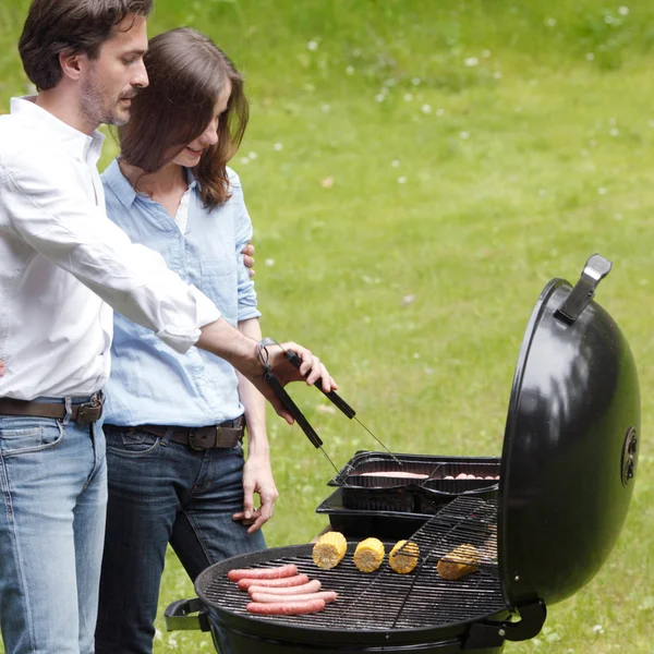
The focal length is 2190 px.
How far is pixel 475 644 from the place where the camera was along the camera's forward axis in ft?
16.3

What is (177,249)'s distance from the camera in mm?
6187

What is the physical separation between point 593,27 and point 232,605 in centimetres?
2124

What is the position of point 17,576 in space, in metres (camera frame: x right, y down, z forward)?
(-0.69, 0.56, 4.89)

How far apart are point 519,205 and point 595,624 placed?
10.9 meters

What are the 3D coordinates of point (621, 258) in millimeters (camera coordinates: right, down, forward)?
(2328, -538, 17268)

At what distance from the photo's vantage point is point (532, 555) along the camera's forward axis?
4.68 metres

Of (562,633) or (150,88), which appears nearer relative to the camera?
(150,88)

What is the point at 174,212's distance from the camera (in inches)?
247

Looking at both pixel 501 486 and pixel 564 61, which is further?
pixel 564 61

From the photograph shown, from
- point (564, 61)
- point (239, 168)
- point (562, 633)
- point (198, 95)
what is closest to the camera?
point (198, 95)

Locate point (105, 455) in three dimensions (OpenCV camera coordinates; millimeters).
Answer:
(-554, 320, 5464)

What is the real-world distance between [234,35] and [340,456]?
1400cm

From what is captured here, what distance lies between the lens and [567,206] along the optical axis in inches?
766

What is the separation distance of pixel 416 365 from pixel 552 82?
1059 centimetres

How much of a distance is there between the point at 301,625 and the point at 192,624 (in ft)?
1.94

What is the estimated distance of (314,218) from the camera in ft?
63.8

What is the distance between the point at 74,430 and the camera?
5.10m

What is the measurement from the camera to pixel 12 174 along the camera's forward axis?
180 inches

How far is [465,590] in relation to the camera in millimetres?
5439

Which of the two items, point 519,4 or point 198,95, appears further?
point 519,4

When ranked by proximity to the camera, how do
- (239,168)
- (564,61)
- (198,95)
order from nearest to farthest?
(198,95) < (239,168) < (564,61)

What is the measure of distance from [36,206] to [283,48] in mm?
20869
